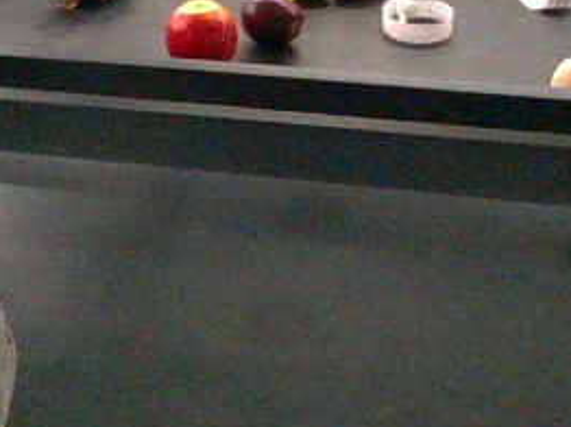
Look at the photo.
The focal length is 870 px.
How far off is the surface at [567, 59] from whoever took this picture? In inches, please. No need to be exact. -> 40
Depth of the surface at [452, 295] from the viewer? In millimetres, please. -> 755
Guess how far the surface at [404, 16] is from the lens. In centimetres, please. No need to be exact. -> 118
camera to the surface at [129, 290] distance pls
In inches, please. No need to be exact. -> 30
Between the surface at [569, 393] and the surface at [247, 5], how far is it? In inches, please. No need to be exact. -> 27
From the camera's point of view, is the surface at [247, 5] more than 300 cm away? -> No.
